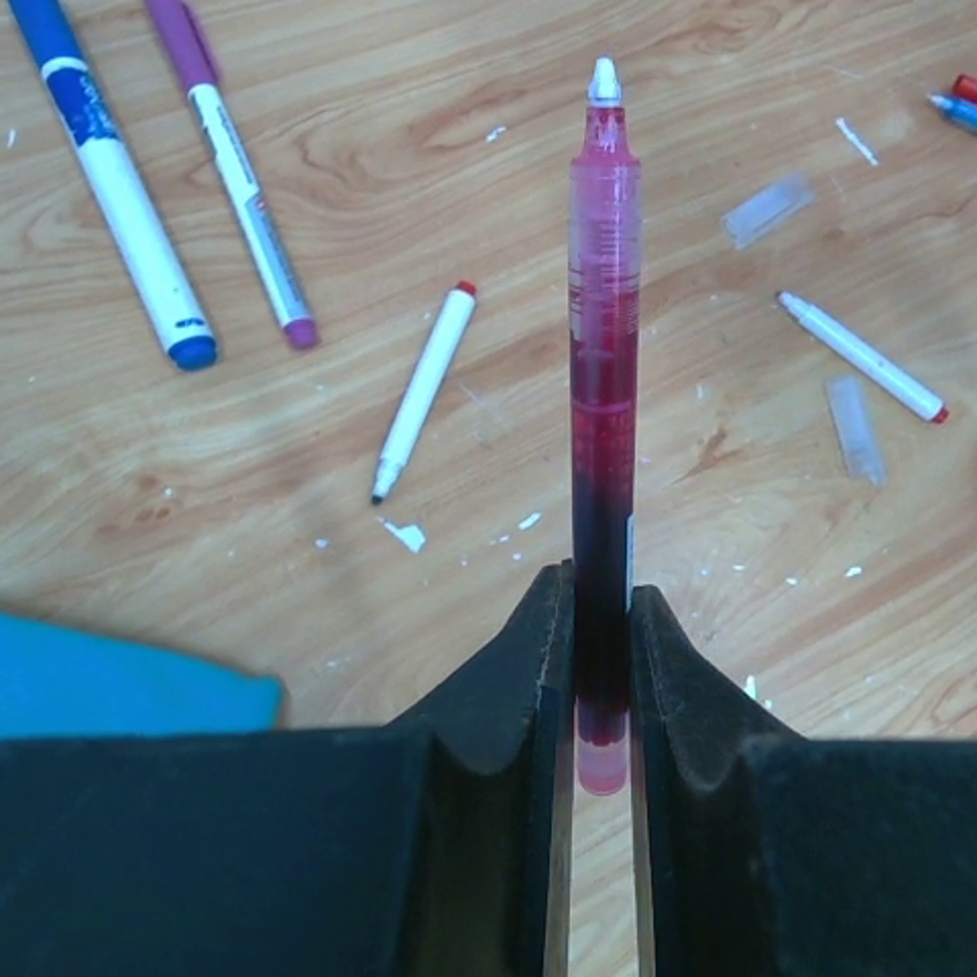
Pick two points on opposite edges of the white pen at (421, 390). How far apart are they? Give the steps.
Actual span ≈ 8.6 cm
Edge pixels: (373, 503), (468, 283)
Span in pixels = √((468 - 373)² + (503 - 283)²) = 240 px
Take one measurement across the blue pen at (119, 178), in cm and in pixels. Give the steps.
Actual span ≈ 1.5 cm
Edge pixels: (92, 191), (136, 171)
Span in pixels = √((136 - 92)² + (191 - 171)²) = 48 px
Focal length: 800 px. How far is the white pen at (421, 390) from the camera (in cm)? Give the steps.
Distance from the camera = focal length × actual span / span in pixels = 800 × 8.6 / 240 = 28.7 cm
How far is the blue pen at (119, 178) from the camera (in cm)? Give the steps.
Distance from the camera = focal length × actual span / span in pixels = 800 × 1.5 / 48 = 25.0 cm
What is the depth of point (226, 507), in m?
0.260
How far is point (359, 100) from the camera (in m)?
0.297
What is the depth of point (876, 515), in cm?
31.0
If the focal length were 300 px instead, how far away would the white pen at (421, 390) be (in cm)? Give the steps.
Distance from the camera = focal length × actual span / span in pixels = 300 × 8.6 / 240 = 10.8 cm
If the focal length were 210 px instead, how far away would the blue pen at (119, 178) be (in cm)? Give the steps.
Distance from the camera = focal length × actual span / span in pixels = 210 × 1.5 / 48 = 6.6 cm
